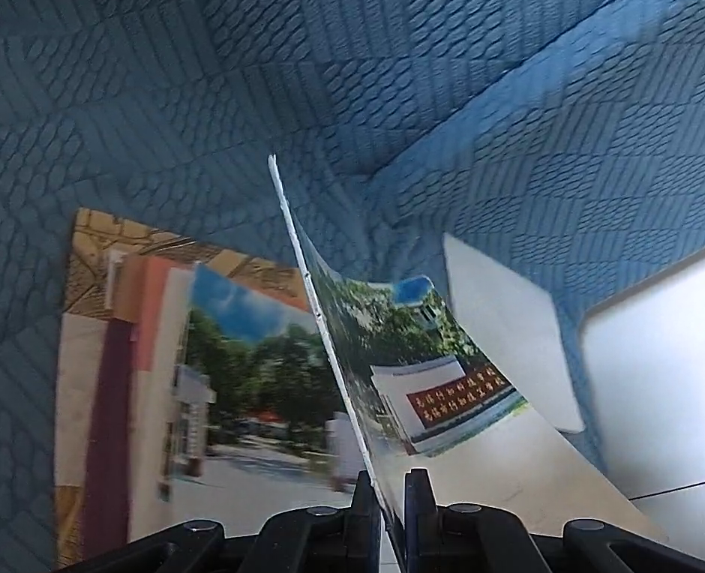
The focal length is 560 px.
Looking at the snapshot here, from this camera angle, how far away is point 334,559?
91 millimetres

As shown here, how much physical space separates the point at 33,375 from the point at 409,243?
1.023ft

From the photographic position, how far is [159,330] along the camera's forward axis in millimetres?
222

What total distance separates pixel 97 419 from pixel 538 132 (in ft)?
1.107

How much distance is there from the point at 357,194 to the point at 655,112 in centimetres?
24.2

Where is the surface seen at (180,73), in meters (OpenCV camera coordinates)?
(-0.114, -0.142, 0.339)

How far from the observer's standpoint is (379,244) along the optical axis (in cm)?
42.7

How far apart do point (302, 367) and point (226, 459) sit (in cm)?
6.4

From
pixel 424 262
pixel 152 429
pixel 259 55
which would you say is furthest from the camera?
pixel 424 262

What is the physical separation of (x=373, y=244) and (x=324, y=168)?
0.068 metres

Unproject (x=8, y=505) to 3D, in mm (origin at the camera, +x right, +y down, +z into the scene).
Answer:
(-138, 81, 177)

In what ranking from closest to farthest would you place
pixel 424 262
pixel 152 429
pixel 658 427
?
pixel 152 429
pixel 424 262
pixel 658 427

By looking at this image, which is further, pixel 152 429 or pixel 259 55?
pixel 259 55

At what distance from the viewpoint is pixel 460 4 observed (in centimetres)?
32.2

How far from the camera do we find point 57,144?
258 mm

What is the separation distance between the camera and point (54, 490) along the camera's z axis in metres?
0.194

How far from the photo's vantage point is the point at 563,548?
86 mm

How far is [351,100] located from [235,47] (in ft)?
0.303

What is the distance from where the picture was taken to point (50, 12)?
275mm

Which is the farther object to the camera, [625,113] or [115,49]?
[625,113]

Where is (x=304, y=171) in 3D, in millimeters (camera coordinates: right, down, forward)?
(-34, -82, 393)

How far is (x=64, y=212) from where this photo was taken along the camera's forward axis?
24.9cm

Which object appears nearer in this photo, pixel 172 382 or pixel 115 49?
pixel 172 382
